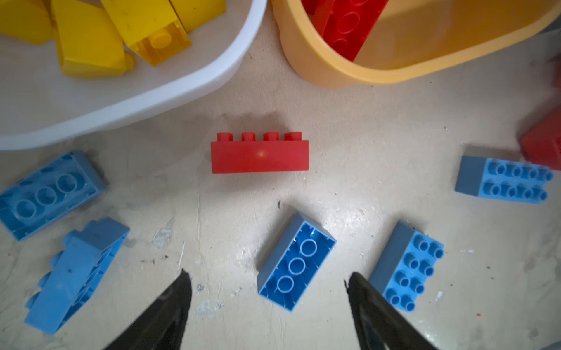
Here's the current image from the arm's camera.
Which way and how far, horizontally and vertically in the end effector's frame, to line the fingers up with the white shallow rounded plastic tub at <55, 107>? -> left: 150 mm; up: 63 mm
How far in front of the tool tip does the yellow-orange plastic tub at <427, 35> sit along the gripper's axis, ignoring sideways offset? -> 119 mm
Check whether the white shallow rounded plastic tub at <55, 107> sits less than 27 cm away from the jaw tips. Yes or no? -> yes
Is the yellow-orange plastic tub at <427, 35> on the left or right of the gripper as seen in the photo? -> right
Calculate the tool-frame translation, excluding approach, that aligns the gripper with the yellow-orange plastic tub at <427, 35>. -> right: 122 mm; up: 107 mm
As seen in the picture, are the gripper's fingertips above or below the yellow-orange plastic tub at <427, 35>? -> below
